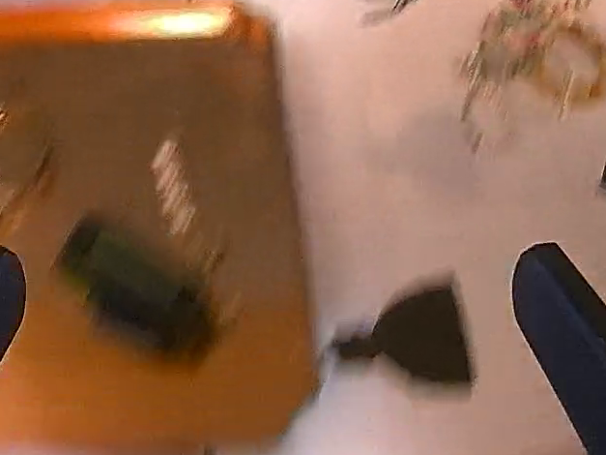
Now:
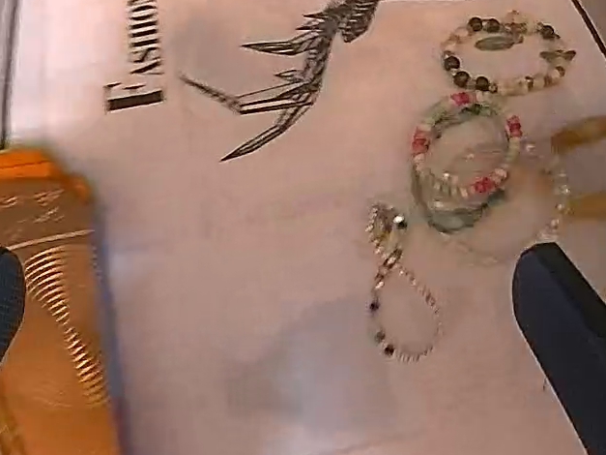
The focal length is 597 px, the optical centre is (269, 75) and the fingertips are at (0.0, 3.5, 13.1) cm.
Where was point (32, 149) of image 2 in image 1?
out of view
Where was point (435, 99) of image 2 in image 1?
[500, 5]
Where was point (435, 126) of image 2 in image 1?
[501, 20]
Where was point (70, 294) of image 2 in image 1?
[250, 93]
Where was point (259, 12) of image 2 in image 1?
out of view
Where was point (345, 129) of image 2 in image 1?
[441, 14]
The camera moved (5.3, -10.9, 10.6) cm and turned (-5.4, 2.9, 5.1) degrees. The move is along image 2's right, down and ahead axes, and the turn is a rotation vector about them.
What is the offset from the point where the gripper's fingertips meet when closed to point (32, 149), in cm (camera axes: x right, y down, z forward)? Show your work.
In image 1: out of view, so can't triangulate
Depth by eye ~ 24.5 cm
Right of the camera ~ -10.3 cm
Down from the camera ~ 3.2 cm
From the fingertips = (right, down, depth) - fingertips = (-10.3, 3.2, 24.5) - (0.0, 3.5, 13.1) = (-10.3, -0.3, 11.4) cm
Between the fingers? no
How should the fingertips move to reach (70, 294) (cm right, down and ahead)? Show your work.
In image 1: (250, 93)
Lens distortion: too large to triangulate
Depth by eye ~ 22.2 cm
Right of the camera ~ -8.1 cm
Down from the camera ~ 8.9 cm
From the fingertips = (right, down, depth) - fingertips = (-8.1, 8.9, 22.2) - (0.0, 3.5, 13.1) = (-8.1, 5.4, 9.1) cm
Between the fingers? no
